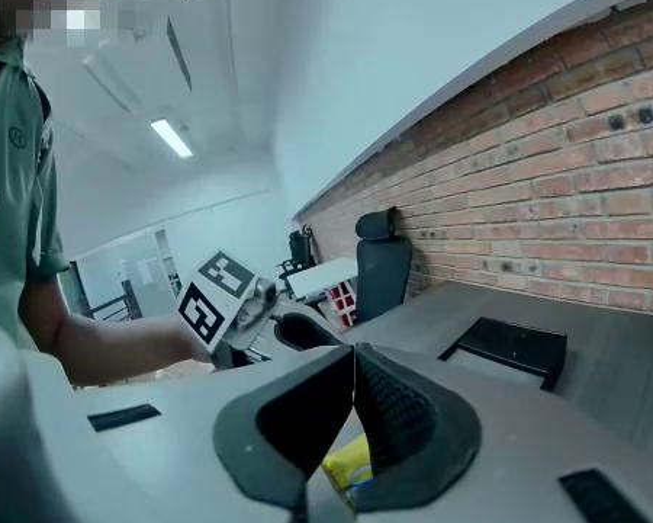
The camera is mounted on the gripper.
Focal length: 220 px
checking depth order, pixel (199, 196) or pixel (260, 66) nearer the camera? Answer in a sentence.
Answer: It looks like pixel (260, 66) is nearer.
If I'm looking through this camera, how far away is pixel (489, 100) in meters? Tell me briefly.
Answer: Estimated at 0.41 metres.
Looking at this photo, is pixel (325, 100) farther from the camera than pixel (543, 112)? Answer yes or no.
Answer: Yes.
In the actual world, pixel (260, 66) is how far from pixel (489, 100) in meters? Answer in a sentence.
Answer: I get 2.52 metres.
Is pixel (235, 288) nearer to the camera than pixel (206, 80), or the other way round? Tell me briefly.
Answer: Pixel (235, 288), by the look of it.
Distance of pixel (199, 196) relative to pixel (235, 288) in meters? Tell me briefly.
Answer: Somewhere around 4.23 metres.
